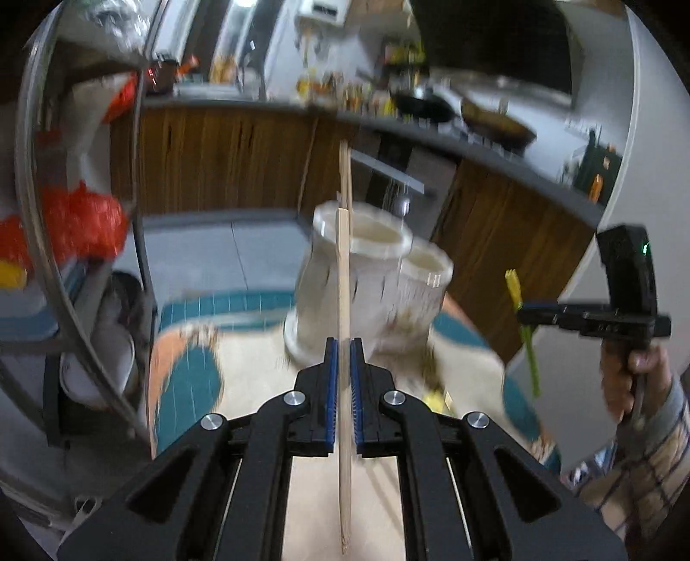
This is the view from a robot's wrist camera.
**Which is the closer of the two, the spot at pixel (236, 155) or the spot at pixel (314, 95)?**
the spot at pixel (236, 155)

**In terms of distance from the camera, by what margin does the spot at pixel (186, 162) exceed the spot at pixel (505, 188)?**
about 64.3 centimeters

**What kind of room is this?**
A kitchen

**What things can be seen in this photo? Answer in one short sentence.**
There are thin wooden sticks, white pots, a black gripper, a metal rack, a red bag, pans and a person's hand holding a black device.

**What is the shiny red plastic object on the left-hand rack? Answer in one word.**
Bag

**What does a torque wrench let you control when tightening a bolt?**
How much turning force is applied

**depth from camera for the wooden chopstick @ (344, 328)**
about 12.5 centimeters

